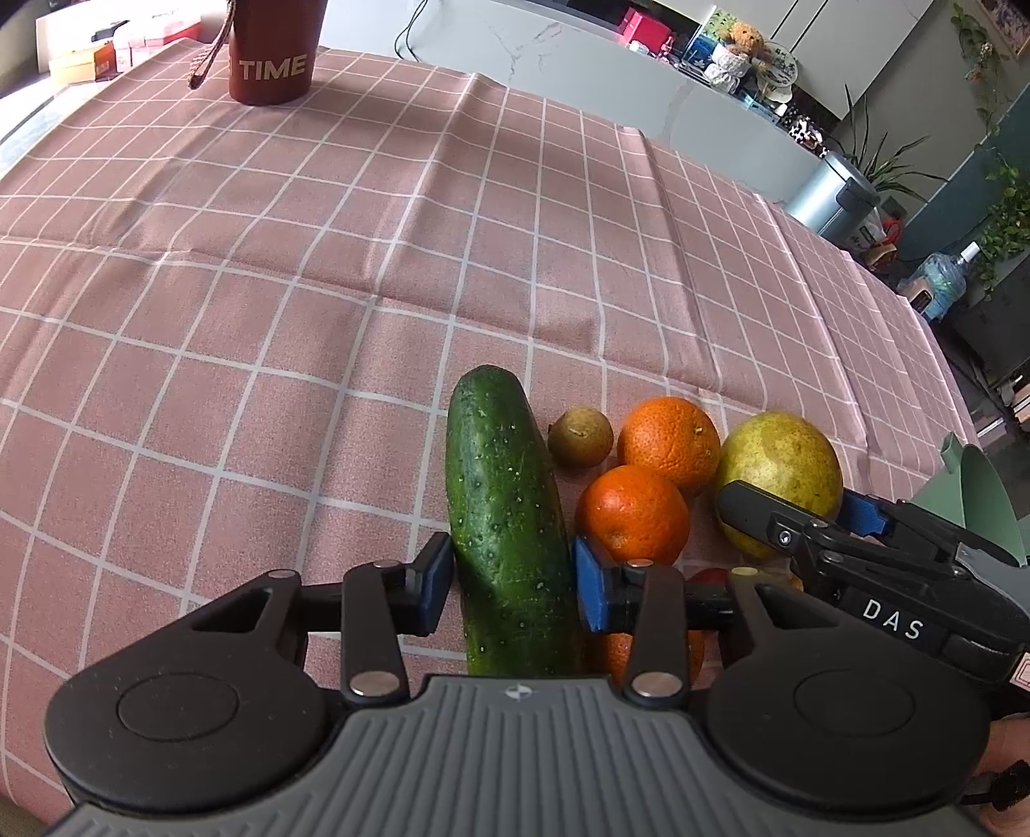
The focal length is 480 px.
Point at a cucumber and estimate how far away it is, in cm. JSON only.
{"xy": [523, 629], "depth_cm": 12.3}
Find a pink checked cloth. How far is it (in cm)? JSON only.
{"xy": [248, 306], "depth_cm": 18.5}
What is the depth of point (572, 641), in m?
0.127
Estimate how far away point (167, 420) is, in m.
0.151
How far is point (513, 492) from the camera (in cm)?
14.1
